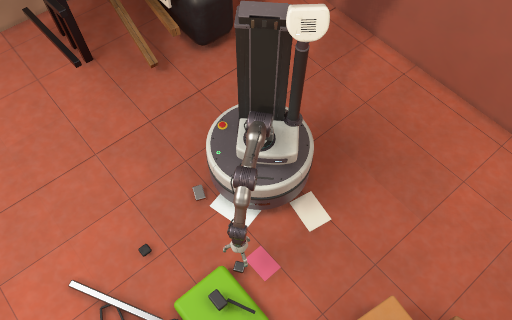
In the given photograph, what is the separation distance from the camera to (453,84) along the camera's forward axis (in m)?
2.56

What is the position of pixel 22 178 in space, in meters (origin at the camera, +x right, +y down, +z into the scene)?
(-1.194, 0.095, 2.274)

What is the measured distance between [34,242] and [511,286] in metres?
2.20

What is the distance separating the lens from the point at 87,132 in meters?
2.43

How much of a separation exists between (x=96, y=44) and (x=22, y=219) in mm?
1195

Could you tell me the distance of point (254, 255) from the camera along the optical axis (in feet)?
6.77

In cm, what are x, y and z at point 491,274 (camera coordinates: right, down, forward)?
(107.5, 52.2, 203.0)

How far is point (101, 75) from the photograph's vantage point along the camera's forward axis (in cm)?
264.5

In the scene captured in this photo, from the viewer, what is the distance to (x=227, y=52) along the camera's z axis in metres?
2.75

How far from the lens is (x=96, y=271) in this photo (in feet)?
6.64

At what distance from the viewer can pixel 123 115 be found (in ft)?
8.17

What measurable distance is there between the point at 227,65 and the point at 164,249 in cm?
119.4

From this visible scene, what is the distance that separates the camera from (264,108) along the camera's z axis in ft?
6.47

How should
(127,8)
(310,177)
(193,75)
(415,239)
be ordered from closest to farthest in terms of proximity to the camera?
(415,239), (310,177), (193,75), (127,8)

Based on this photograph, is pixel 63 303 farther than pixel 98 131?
No

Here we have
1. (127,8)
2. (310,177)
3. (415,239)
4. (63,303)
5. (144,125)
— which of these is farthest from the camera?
(127,8)

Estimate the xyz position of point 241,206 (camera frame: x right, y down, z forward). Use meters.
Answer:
(-0.055, 0.175, 1.676)

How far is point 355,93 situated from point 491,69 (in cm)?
70.7

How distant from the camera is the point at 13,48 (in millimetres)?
2756

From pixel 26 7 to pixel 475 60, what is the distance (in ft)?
8.50

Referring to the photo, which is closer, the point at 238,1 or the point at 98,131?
the point at 98,131

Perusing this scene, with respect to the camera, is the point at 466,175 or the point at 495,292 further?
the point at 466,175

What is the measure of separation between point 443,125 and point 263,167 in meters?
1.12
